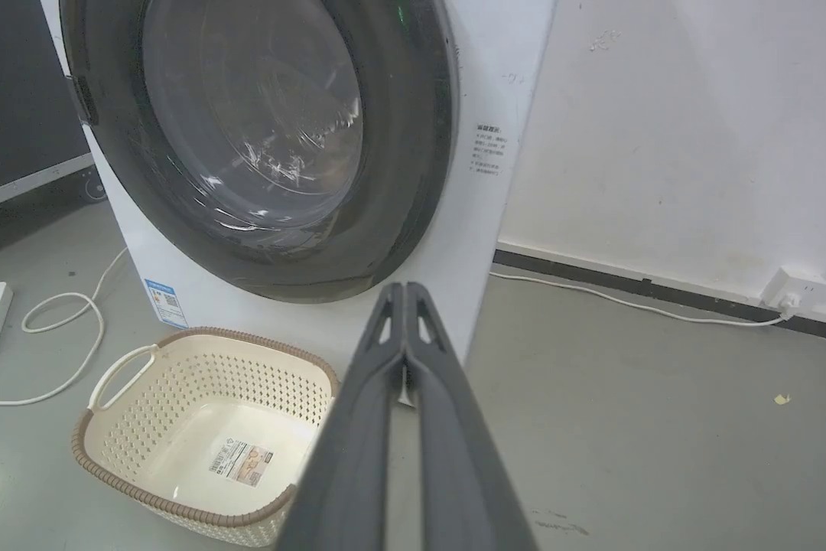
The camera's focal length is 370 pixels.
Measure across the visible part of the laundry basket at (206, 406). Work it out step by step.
Actual size: about 25.6 cm
Edge pixels: (162, 515), (237, 333)
Size in the image = sqrt((237 - 162)^2 + (515 - 333)^2) = 197 px
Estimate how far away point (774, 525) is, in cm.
52.3
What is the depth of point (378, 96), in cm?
34.1
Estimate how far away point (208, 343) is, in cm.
59.2
